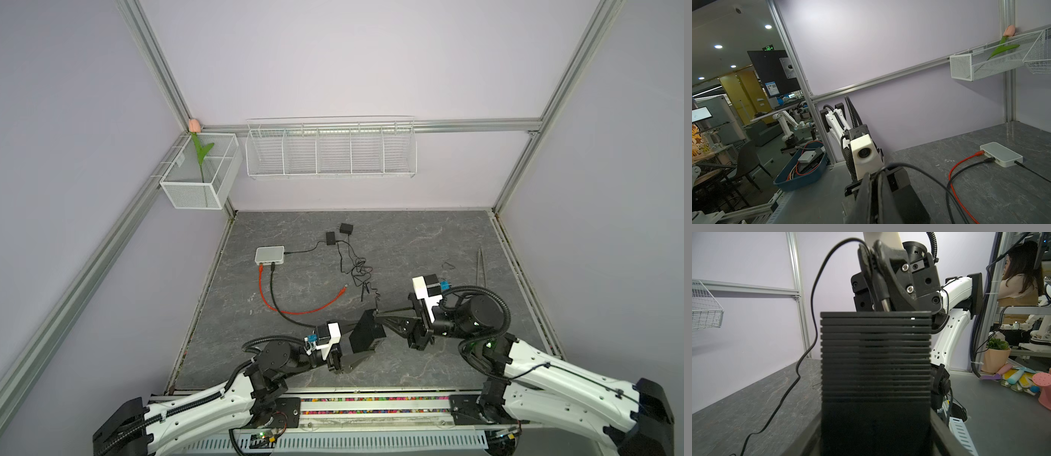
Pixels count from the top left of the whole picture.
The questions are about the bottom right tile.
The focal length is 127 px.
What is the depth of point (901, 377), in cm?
6.7
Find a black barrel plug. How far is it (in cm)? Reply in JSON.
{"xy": [881, 290], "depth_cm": 8.2}
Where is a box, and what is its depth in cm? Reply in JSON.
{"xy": [875, 368], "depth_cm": 6.7}
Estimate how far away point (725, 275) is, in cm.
48.5
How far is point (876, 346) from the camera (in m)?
0.067
